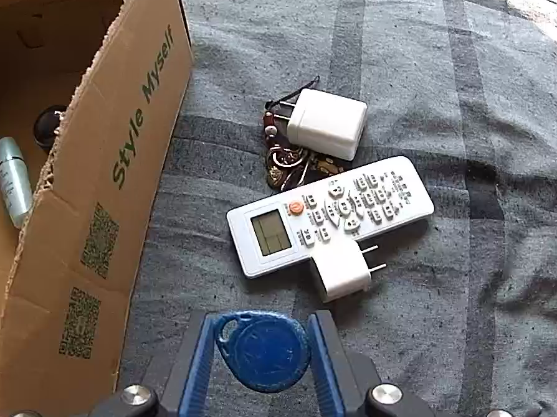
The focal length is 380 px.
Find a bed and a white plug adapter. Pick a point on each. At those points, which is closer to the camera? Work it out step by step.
Bed: pixel (487, 103), depth ≈ 28.2 cm
White plug adapter: pixel (347, 274), depth ≈ 21.9 cm
Comparison: 21.9 < 28.2
Closer to the camera: white plug adapter
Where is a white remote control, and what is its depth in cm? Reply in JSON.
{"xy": [331, 215], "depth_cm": 24.0}
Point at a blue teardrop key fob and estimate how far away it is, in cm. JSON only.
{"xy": [266, 349], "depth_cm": 11.6}
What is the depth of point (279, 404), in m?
0.21
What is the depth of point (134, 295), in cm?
23.7
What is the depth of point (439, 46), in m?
0.32
